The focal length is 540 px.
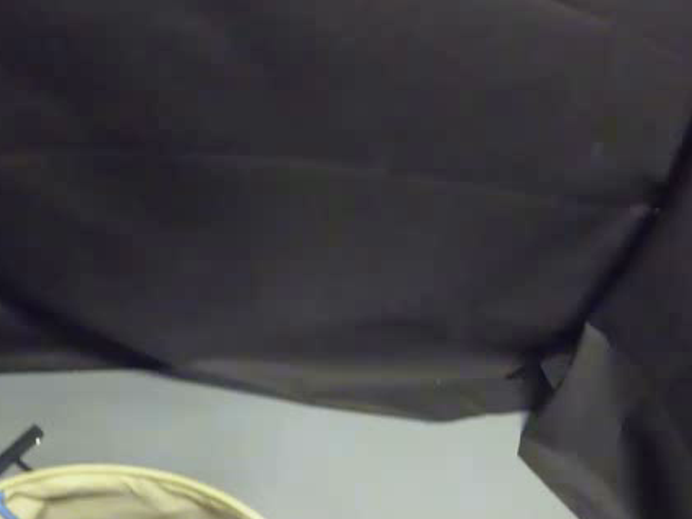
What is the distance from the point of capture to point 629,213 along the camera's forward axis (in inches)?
33.52

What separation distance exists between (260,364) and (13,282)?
50.4cm

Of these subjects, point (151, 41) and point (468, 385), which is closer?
point (151, 41)

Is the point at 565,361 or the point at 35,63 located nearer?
the point at 35,63

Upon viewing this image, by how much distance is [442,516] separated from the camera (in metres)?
0.89

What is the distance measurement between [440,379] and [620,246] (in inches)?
19.42

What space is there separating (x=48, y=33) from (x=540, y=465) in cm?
123.3

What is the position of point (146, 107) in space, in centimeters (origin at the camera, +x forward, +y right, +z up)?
(62.3, -24.2, 23.3)

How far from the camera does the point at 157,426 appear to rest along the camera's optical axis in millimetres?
943

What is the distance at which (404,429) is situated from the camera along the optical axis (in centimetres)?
103.9

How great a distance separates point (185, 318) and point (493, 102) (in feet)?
2.13

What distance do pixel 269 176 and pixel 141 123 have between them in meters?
0.19

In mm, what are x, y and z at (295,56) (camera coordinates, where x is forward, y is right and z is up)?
(615, -46, 289)

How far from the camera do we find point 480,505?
92.2cm

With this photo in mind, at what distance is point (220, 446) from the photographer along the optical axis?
93.6 cm

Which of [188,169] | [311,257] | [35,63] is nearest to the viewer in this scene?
[35,63]

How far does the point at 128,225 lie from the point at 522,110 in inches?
24.04

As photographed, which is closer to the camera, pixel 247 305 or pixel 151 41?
pixel 151 41

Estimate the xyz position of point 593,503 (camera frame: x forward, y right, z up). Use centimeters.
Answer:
(92.4, 56.9, -53.2)

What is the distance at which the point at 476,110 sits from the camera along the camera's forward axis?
0.69 metres

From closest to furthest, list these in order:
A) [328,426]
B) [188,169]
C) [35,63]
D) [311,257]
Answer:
[35,63] → [188,169] → [311,257] → [328,426]

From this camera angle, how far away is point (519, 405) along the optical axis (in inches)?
44.15

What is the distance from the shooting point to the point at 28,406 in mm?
916
